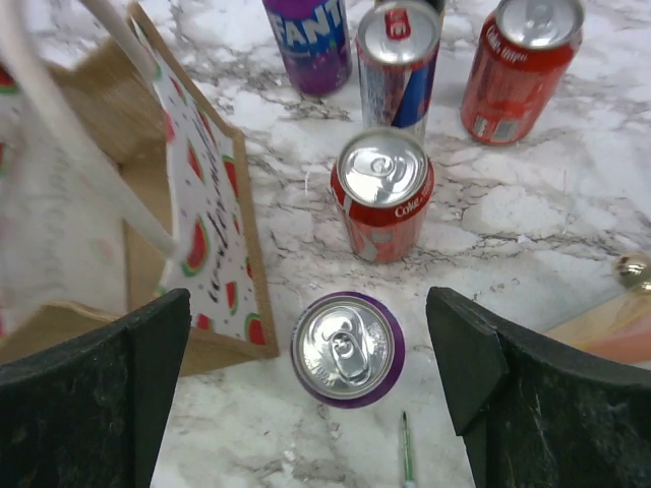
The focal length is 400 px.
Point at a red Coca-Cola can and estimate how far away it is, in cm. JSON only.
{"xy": [530, 40], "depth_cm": 25.4}
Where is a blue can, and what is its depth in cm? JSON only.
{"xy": [399, 35], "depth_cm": 24.5}
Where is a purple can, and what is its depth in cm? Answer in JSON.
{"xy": [347, 351], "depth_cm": 21.0}
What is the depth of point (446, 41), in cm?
39.9
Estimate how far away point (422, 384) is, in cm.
30.7
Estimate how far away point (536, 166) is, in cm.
34.6
